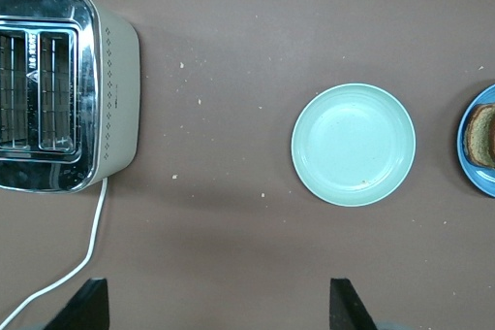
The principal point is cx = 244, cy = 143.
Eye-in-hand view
> What translation vector, in cm, points from the camera to the toaster? Axes: x right, y down, z forward.
(-23.5, -10.6, 46.9)
